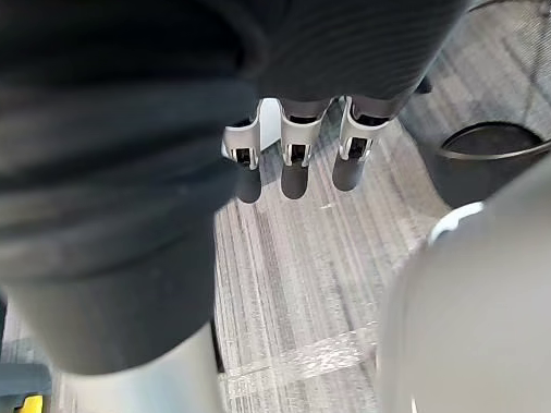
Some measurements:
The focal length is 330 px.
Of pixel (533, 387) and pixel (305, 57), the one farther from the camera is pixel (533, 387).
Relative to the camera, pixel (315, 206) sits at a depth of 72.6 centimeters.
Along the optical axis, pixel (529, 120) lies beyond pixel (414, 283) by 38.5 centimeters.
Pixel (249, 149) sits 13.5 centimeters from the camera.
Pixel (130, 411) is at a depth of 5.8 centimeters.
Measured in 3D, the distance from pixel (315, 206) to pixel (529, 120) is 41.0 centimeters.
